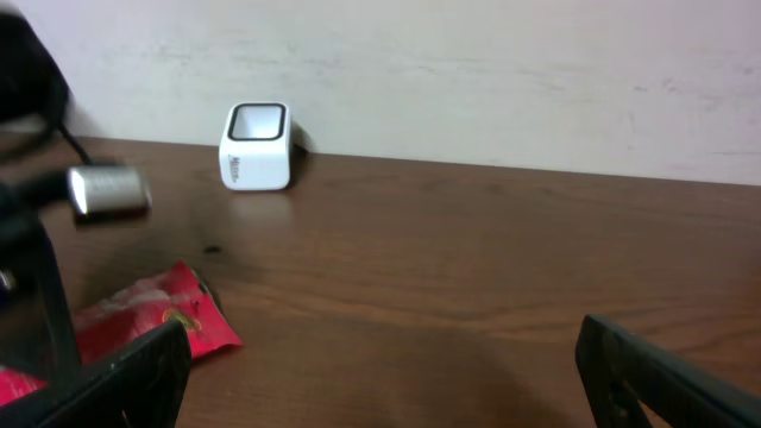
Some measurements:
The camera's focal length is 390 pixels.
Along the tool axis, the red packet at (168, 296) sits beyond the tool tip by 174 mm.
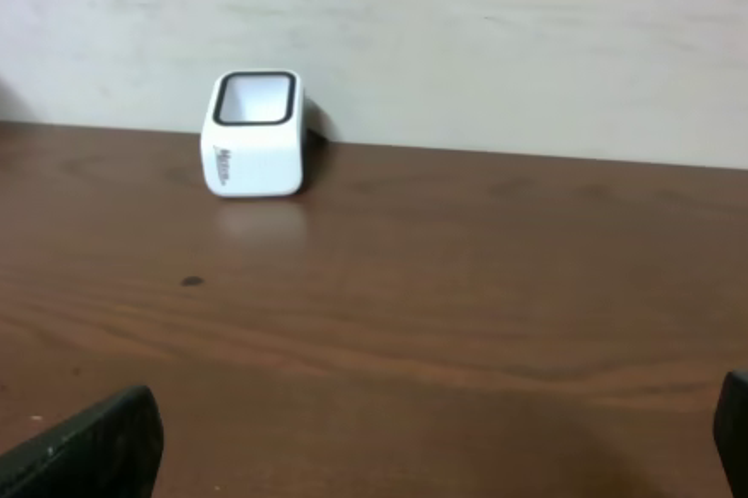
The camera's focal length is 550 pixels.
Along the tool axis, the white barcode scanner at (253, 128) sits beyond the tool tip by 400 mm.
